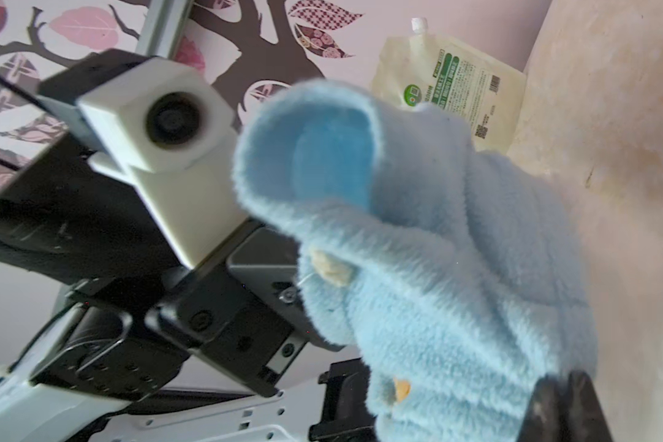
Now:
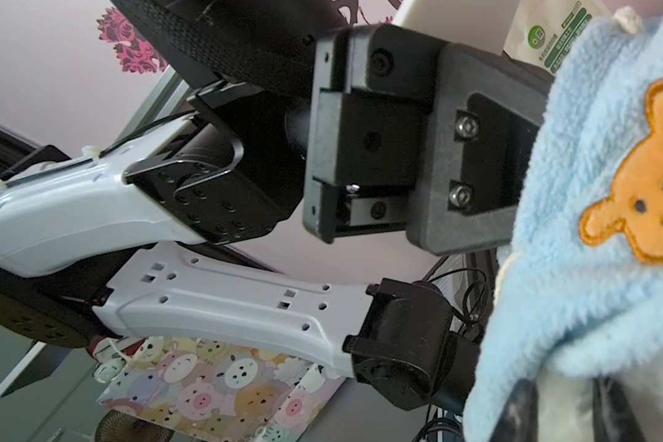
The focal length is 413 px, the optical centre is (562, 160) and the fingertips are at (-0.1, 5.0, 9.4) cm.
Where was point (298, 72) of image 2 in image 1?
[147, 256]
